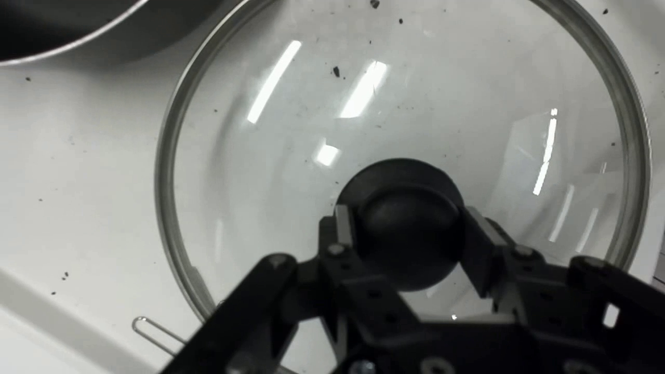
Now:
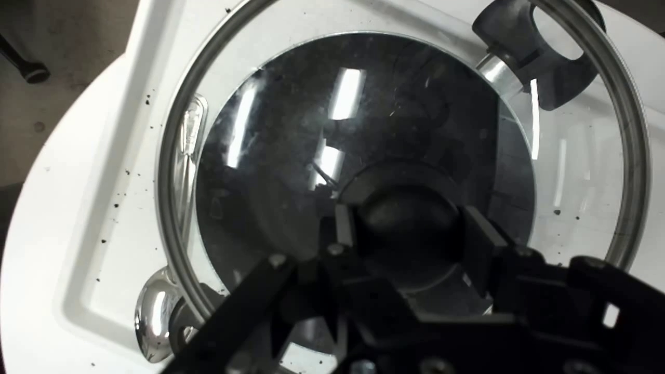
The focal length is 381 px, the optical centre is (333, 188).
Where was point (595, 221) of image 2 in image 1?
[425, 33]
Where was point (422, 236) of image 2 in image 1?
moved
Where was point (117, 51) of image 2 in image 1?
out of view
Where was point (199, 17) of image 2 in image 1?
out of view
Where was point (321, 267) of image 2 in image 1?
on the gripper
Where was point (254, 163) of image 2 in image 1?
out of view
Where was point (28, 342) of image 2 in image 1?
out of view
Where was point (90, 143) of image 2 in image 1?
out of view
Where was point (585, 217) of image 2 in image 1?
[412, 23]
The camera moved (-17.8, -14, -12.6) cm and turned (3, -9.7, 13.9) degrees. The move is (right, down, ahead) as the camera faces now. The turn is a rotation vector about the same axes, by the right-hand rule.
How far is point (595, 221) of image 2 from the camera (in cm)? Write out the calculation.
Match in image 1: (425, 33)
Lens distortion: small
Without the rotation = (425, 33) rotated by (-3, 9.7, -13.9) degrees = (454, 23)
Parallax in y = 23 - 221 = -198 px
Pixels from centre = 23 - 188 = -165 px
Depth = (focal length × move down - pixels from centre × move ahead) / parallax = (381 × (-14) - (-165) × (-12.6)) / (-198) = (-5334 - 2079) / (-198) = -7413 / (-198) = 37.4 cm
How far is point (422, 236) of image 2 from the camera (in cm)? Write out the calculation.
Match in image 1: it moved, so can't triangulate
Estimated depth ≈ 15.1 cm
